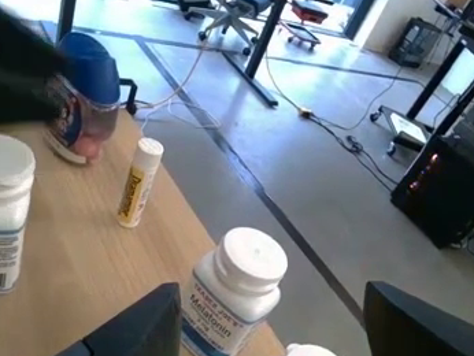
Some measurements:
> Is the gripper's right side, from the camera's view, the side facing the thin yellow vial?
no
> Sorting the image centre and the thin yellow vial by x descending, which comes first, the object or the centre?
the centre
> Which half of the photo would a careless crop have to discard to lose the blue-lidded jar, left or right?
left
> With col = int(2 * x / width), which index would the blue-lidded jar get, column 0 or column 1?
column 0
